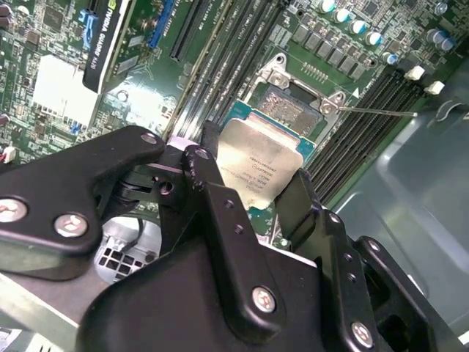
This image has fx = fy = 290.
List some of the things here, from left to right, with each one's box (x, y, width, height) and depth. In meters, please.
- green computer motherboard: [0, 0, 469, 203], 0.219 m
- white plastic connector: [167, 136, 31, 15], 0.124 m
- black RAM slot: [170, 0, 40, 62], 0.205 m
- black RAM slot: [185, 0, 83, 123], 0.214 m
- black RAM slot: [185, 1, 69, 124], 0.219 m
- black RAM slot: [207, 1, 77, 122], 0.230 m
- black RAM slot: [309, 70, 115, 133], 0.247 m
- blue capacitor: [333, 8, 17, 15], 0.195 m
- blue capacitor: [349, 20, 17, 14], 0.198 m
- blue capacitor: [366, 32, 17, 13], 0.201 m
- blue capacitor: [382, 52, 17, 13], 0.207 m
- white plastic connector: [405, 65, 20, 16], 0.201 m
- white plastic connector: [424, 81, 21, 14], 0.206 m
- blue capacitor: [426, 29, 20, 16], 0.199 m
- blue capacitor: [437, 37, 17, 14], 0.202 m

